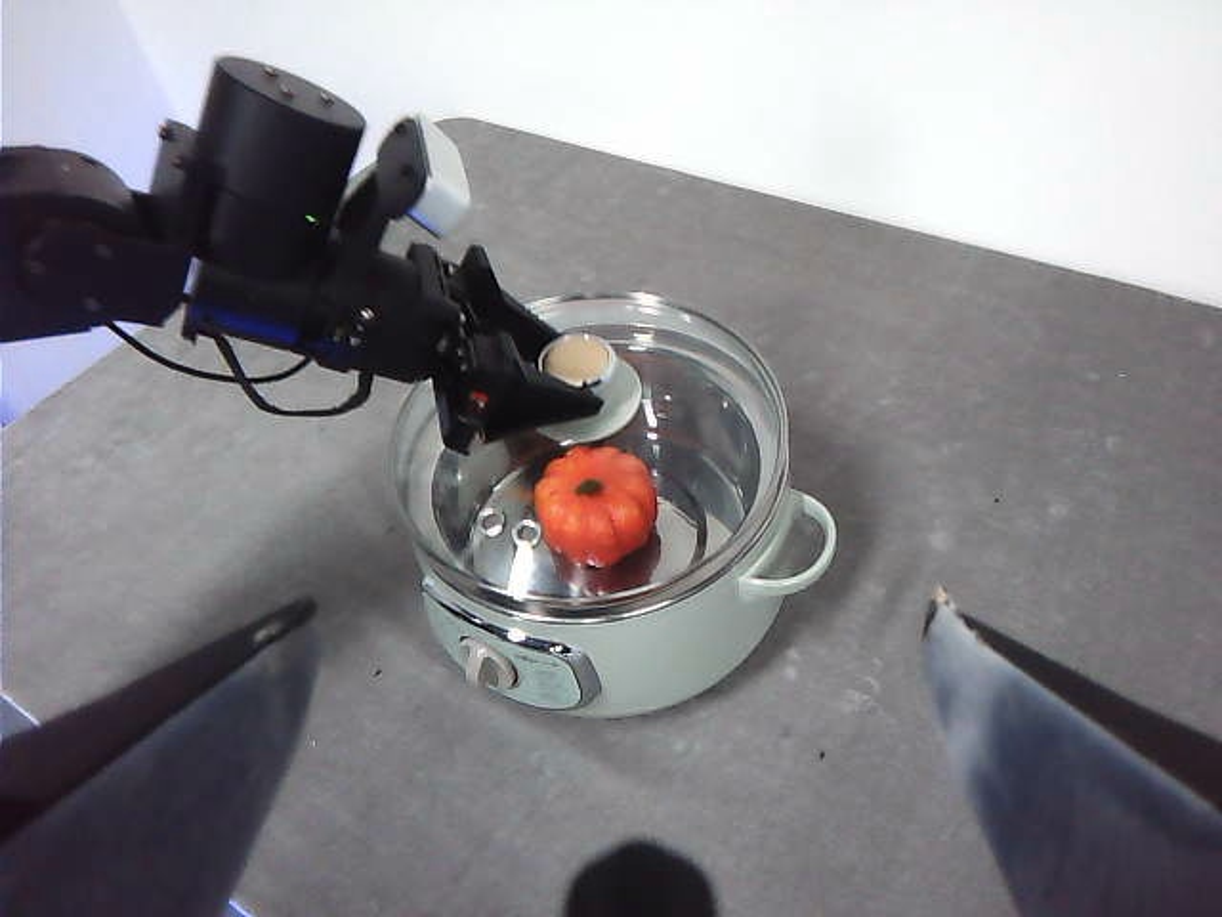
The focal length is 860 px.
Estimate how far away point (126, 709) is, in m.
0.091
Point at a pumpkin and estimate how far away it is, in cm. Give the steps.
Location: (594, 505)
Opposite edges: (541, 526), (654, 484)
Span in the image = sqrt((654 - 541)**2 + (526 - 484)**2) = 121 px
Physical span ~ 7.7 cm
Depth = focal length * physical span / span in the image = 860 * 7.7 / 121 = 54.7 cm
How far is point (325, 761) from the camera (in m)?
0.554
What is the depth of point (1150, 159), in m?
0.693
